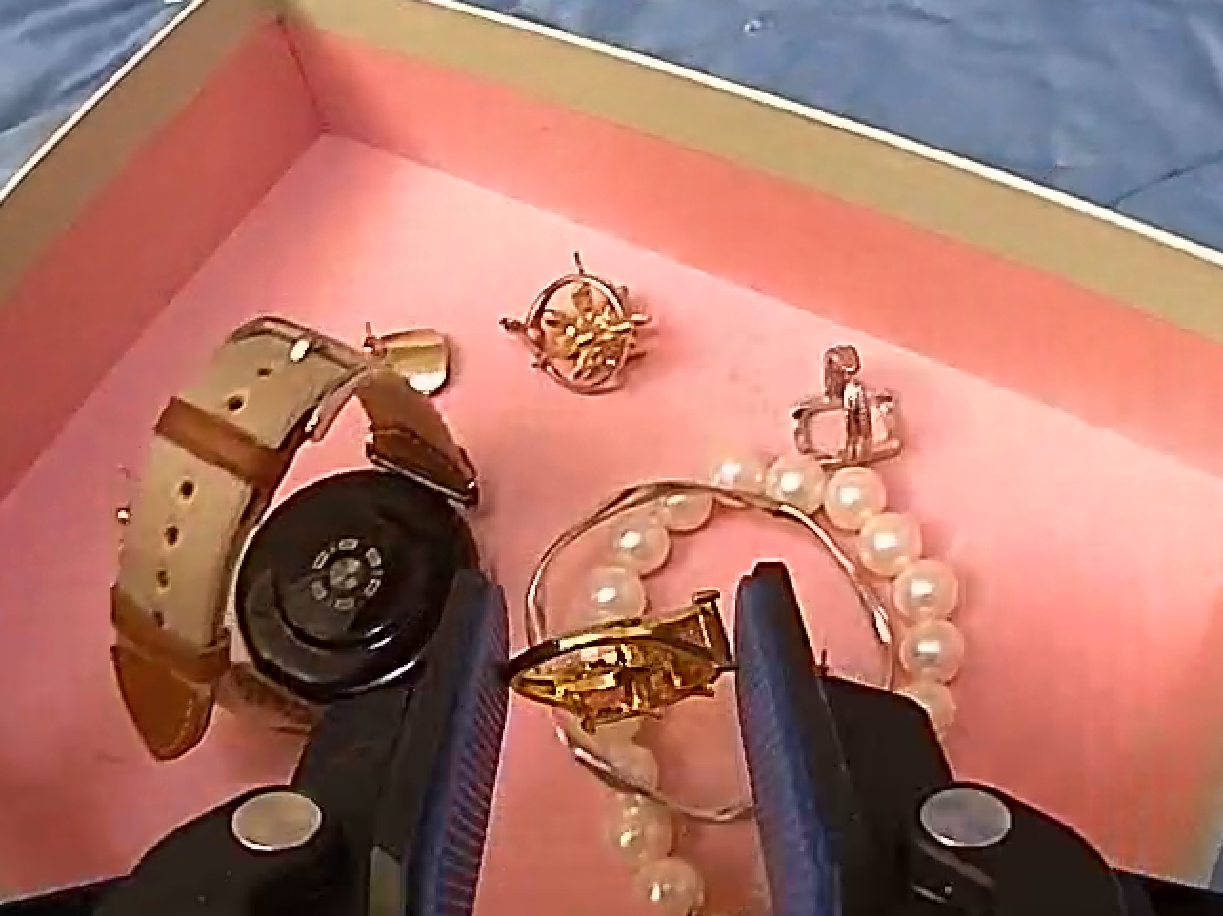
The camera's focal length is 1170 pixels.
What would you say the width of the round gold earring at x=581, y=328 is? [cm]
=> 2.0 centimeters.
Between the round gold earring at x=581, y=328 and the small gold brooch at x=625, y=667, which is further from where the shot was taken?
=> The round gold earring.
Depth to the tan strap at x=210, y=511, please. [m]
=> 0.130 meters.
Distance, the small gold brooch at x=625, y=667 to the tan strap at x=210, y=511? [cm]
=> 5.4 centimeters.
